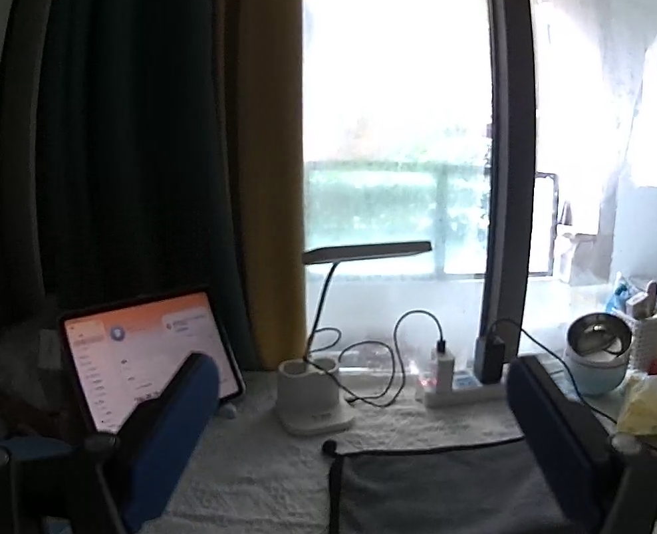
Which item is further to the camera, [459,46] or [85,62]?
[459,46]

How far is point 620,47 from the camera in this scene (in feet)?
2.207

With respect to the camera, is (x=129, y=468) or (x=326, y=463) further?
(x=326, y=463)

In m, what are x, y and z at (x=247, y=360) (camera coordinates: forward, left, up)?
(0.671, 0.139, -0.158)

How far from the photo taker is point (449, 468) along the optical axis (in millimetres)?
440

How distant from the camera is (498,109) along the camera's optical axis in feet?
2.329

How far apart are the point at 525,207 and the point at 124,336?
0.729 m

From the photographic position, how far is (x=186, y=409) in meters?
0.093

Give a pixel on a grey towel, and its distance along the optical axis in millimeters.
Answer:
(442, 500), 385 millimeters

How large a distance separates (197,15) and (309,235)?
0.437 m

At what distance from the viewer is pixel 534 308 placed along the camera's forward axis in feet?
2.681

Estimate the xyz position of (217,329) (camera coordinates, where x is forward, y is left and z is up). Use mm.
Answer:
(608, 171, -96)

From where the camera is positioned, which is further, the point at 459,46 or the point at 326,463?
the point at 459,46

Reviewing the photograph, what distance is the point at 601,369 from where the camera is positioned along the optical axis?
0.518 meters

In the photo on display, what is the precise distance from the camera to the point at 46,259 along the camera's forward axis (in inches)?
21.45

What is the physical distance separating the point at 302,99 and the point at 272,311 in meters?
0.331

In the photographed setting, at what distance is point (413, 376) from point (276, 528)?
0.403 metres

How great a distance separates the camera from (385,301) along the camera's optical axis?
2.637 ft
